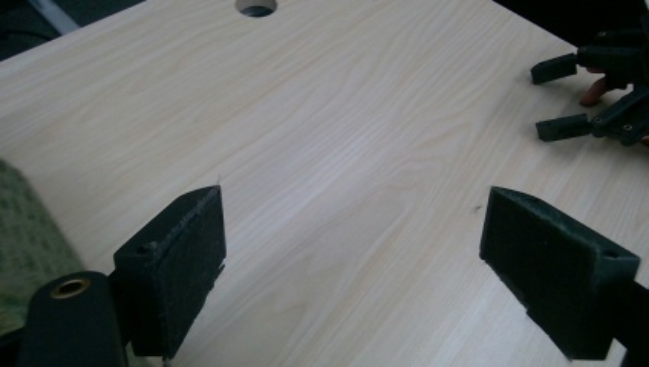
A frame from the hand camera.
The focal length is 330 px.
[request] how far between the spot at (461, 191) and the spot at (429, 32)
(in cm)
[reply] 21.8 centimeters
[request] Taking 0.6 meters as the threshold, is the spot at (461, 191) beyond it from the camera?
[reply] no
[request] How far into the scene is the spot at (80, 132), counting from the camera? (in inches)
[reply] 11.2 inches
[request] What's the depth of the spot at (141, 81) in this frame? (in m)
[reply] 0.318 meters
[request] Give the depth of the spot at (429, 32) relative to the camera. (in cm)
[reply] 40.1 centimeters
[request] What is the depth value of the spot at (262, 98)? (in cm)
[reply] 32.3 centimeters
